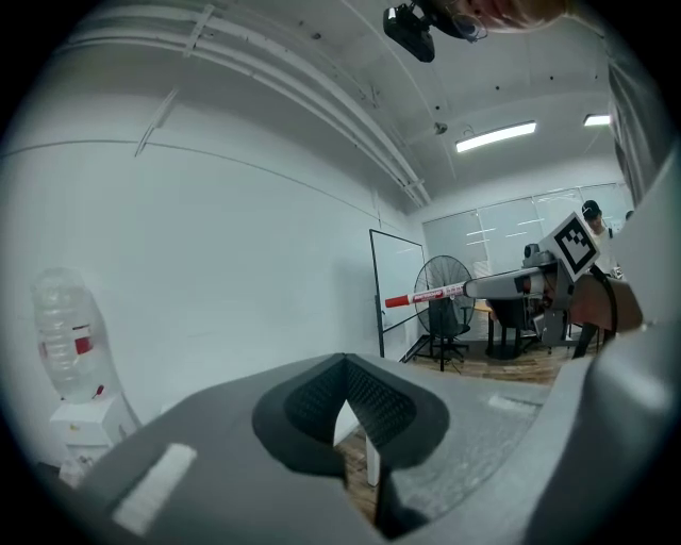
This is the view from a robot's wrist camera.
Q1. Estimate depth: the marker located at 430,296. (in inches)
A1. Roughly 8.2 inches.

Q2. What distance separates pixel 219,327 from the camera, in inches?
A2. 27.6 inches.

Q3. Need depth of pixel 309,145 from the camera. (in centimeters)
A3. 135.3 centimeters from the camera.

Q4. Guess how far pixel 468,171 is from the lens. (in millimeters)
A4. It's roughly 2196 millimeters from the lens.

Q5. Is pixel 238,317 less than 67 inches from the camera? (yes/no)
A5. yes

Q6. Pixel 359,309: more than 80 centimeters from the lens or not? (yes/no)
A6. yes

